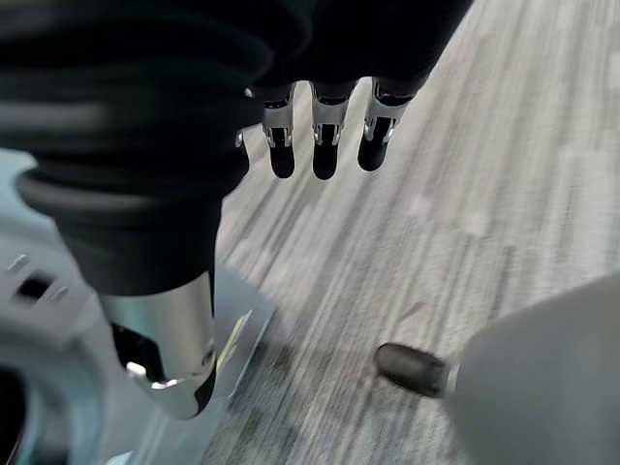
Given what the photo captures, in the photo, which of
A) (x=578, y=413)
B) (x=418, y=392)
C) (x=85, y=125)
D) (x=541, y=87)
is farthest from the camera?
(x=541, y=87)

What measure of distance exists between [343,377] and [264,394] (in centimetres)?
12.6

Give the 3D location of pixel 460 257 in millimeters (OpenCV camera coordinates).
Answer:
(290, 20, 537)

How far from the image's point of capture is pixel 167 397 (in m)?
0.080

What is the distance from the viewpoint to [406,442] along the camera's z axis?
43.6 cm

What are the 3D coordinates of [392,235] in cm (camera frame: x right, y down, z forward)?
(18.3, -1.9, 57.3)

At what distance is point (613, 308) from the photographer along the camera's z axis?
0.137m

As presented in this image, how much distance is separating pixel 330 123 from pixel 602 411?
6.97 inches

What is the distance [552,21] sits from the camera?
2.425ft

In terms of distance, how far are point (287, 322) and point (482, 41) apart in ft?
2.710

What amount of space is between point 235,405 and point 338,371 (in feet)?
0.553

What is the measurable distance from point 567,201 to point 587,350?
550 millimetres

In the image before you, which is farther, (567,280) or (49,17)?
(567,280)

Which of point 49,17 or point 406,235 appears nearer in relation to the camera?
point 49,17

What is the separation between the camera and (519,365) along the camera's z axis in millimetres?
170

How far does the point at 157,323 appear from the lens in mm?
64

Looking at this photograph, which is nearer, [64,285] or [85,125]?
[85,125]

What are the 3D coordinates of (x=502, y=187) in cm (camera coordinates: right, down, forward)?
(39.2, -11.1, 58.1)

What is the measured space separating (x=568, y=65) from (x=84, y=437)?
1053mm

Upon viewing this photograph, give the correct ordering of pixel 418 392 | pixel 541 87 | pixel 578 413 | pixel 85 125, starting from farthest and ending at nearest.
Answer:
pixel 541 87 > pixel 418 392 > pixel 578 413 > pixel 85 125

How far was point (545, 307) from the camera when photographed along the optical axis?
17.4cm

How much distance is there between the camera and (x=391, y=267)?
54.6cm

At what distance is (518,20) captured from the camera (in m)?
0.756
